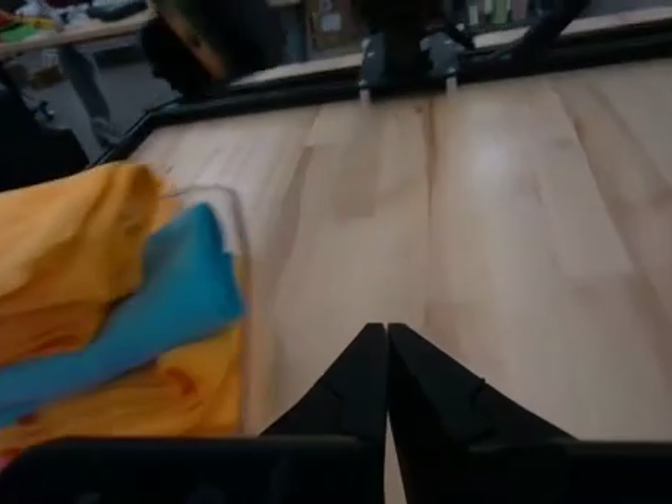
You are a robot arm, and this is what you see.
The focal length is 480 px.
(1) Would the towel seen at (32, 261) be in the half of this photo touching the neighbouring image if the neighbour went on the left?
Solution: Yes.
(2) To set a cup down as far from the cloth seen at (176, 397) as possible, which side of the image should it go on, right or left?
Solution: Right.
